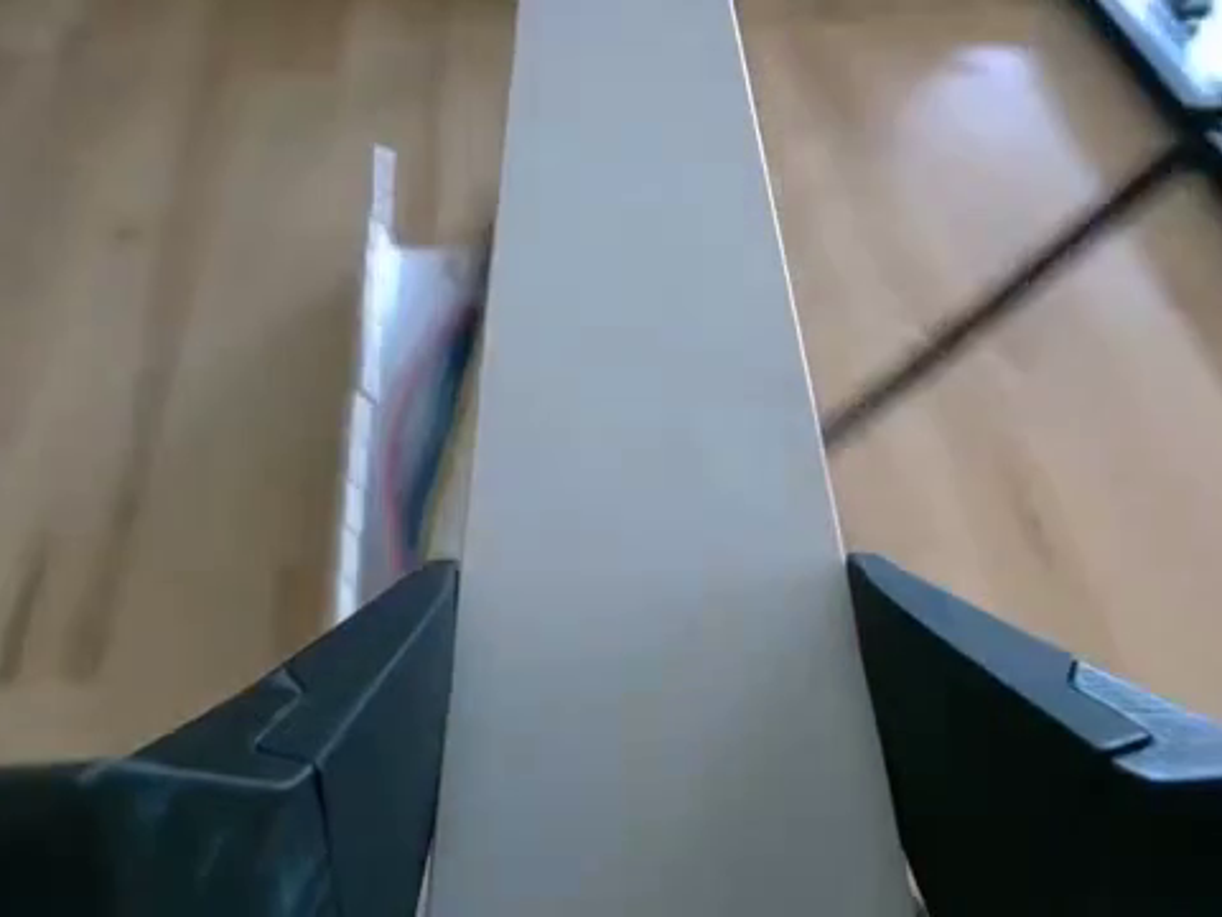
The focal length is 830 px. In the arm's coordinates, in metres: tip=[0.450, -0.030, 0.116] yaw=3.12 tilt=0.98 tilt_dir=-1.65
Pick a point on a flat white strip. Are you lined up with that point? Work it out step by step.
Flat white strip: at (645, 459)
Where the gripper would land if lowered vertically: (660, 601)
Gap right in the image ~ -0.003 m
Gap up in the image ~ 0.014 m
Image right, in the arm's axes = (cos(yaw), sin(yaw)) = (cos(3.12), sin(3.12)) = (-1.000, 0.022)
Image up, in the arm's axes = (-sin(yaw), cos(yaw)) = (-0.022, -1.000)
Move = gap right * image right + gap up * image up = -0.003 * (-1.000, 0.022) + 0.014 * (-0.022, -1.000) = (0.003, -0.014) m
New position = tip + move = (0.450, -0.030) + (0.003, -0.014) = (0.453, -0.044) m
Distance to move = sqrt(0.003**2 + (-0.014)**2) = 0.014 m
Lined up (within 0.02 m)? 0.014 < 0.02, so yes
